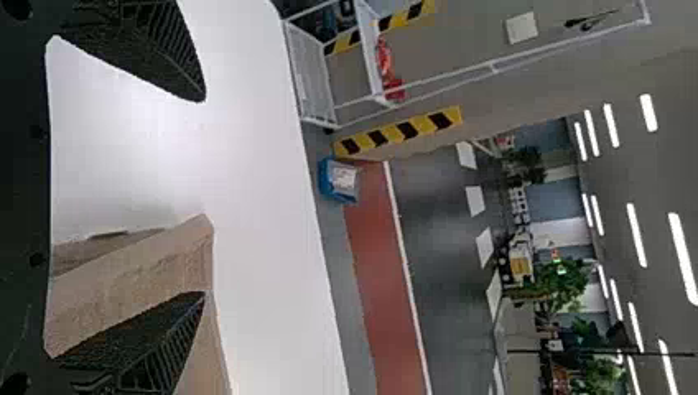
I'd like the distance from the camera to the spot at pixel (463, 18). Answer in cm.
185.9 cm.

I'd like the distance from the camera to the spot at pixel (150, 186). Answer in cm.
30.0 cm.

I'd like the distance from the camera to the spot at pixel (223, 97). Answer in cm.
39.0 cm.

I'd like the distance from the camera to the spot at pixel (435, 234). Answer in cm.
408.6 cm.

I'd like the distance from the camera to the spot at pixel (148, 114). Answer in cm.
31.1 cm.

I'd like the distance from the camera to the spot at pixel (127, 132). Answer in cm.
29.3 cm.

